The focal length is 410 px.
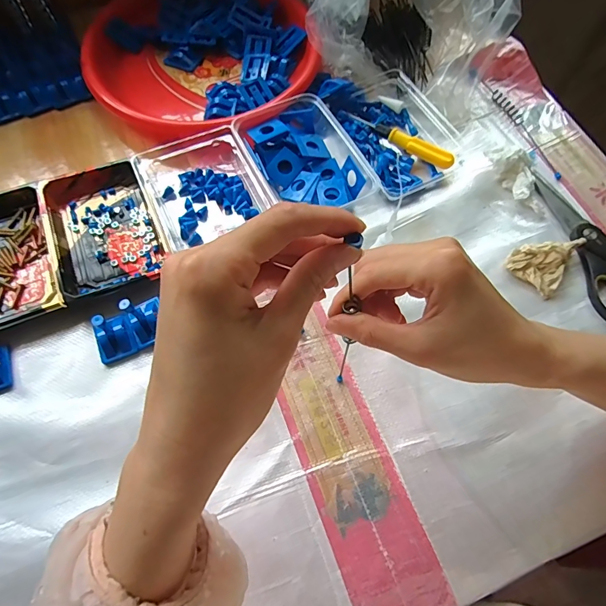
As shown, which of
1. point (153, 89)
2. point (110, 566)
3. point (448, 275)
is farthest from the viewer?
point (153, 89)

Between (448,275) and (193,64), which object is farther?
(193,64)

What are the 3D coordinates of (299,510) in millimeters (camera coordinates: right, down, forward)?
(-3, 170, 333)

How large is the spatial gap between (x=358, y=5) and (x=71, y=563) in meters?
0.600

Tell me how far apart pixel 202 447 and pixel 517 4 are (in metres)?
0.613

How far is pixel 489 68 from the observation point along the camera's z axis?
1.795ft

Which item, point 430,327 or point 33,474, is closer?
point 430,327

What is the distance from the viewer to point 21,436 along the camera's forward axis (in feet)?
1.170

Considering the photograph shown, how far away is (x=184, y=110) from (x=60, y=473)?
17.21 inches

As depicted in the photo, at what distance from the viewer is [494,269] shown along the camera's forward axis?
425mm

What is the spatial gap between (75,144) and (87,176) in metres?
0.082

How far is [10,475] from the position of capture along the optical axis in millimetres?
342

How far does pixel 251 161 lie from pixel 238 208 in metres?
0.055

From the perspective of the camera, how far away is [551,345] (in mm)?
248

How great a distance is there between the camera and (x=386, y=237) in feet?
1.206

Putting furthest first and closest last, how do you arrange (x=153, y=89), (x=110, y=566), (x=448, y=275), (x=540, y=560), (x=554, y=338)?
1. (x=153, y=89)
2. (x=540, y=560)
3. (x=554, y=338)
4. (x=448, y=275)
5. (x=110, y=566)

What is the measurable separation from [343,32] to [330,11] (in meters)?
0.035

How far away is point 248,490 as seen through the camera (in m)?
0.337

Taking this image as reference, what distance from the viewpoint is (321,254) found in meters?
0.193

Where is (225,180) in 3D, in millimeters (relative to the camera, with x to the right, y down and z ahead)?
(-90, -143, 472)

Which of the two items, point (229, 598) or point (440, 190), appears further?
point (440, 190)

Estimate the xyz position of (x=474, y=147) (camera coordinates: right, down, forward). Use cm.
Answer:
(21.3, -19.3, 50.4)

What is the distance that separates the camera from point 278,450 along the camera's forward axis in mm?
352
